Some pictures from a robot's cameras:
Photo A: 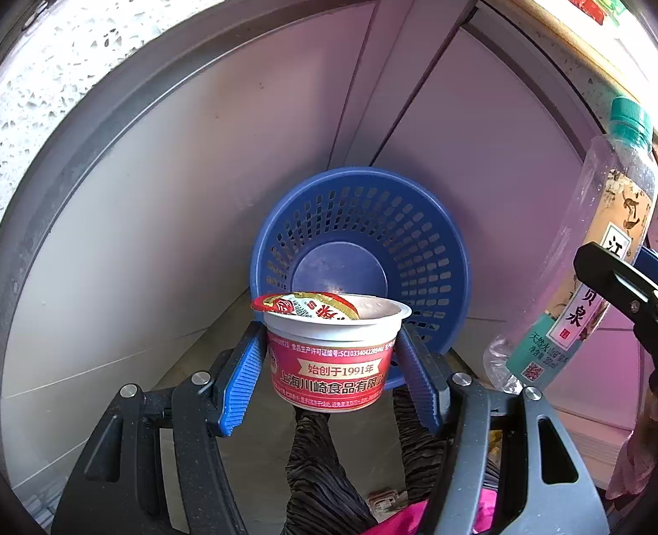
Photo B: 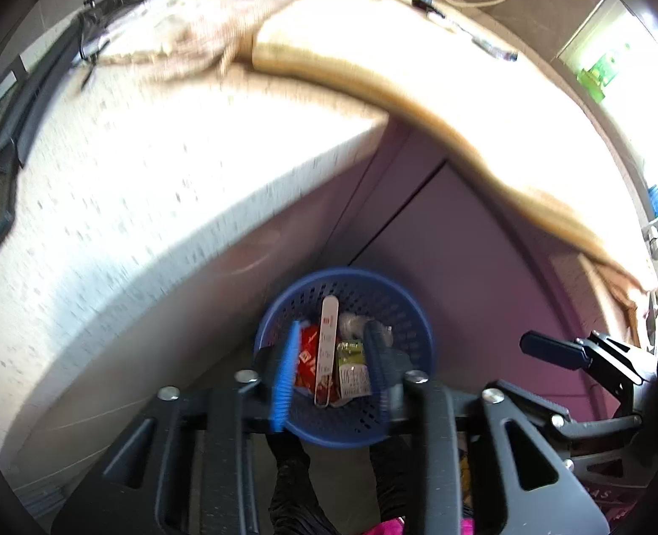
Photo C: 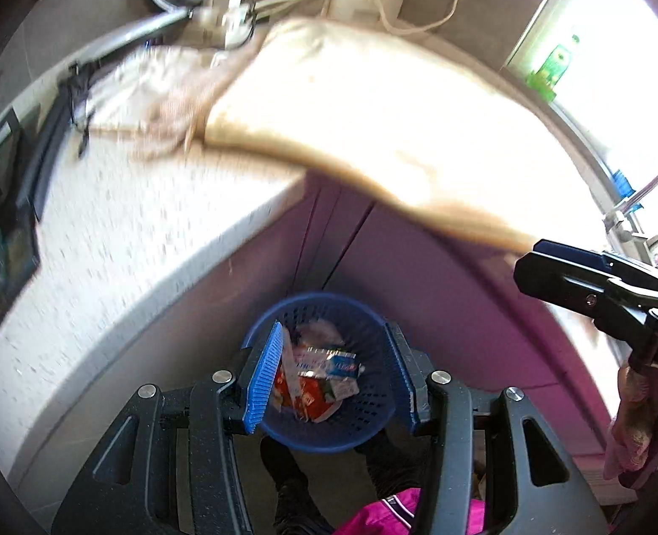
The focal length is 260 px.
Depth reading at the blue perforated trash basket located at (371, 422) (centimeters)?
35.4

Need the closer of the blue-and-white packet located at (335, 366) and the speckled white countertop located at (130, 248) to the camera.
speckled white countertop

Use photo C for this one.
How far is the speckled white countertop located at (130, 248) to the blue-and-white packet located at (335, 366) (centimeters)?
44.7

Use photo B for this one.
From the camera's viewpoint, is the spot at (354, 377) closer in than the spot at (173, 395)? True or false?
False.

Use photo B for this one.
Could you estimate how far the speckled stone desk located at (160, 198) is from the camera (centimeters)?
8.0

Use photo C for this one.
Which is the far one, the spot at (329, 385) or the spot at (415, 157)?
spot at (329, 385)

